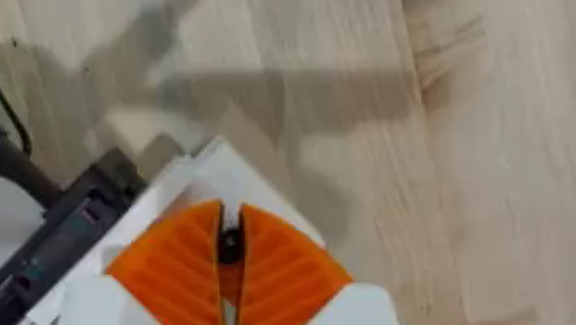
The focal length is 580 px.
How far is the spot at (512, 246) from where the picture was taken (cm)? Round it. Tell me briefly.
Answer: From the lens, the spot at (512, 246) is about 40 centimetres away.
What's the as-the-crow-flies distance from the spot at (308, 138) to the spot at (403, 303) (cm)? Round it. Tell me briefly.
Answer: Measured in 3D, the distance from the spot at (308, 138) to the spot at (403, 303) is 13 centimetres.
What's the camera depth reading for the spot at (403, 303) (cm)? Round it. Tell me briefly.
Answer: The spot at (403, 303) is at a depth of 39 centimetres.
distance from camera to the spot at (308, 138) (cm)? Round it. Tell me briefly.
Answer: The spot at (308, 138) lies at roughly 37 centimetres from the camera.
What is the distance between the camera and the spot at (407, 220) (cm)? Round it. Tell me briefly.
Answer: From the viewpoint of this photo, the spot at (407, 220) is 39 centimetres away.
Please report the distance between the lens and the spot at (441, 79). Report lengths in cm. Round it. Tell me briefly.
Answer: The estimated depth of the spot at (441, 79) from the camera is 38 centimetres.
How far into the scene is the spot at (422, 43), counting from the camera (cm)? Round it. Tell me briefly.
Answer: From the lens, the spot at (422, 43) is about 38 centimetres away.
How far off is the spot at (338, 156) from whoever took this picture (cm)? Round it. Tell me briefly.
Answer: The spot at (338, 156) lies at roughly 38 centimetres from the camera.
